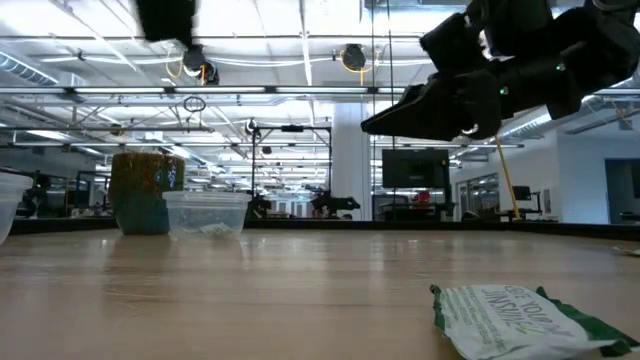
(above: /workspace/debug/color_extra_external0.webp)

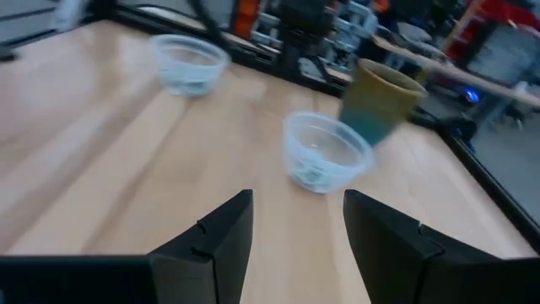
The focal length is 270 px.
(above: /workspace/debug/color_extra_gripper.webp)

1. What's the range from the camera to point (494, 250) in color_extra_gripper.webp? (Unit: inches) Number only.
13.0
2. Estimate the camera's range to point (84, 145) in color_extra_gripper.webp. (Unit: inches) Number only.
10.2
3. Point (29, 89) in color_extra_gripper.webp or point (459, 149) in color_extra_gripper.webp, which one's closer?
point (29, 89) in color_extra_gripper.webp
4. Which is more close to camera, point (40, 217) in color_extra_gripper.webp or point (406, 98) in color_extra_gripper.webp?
point (40, 217) in color_extra_gripper.webp
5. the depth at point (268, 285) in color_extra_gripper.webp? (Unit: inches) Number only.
8.2
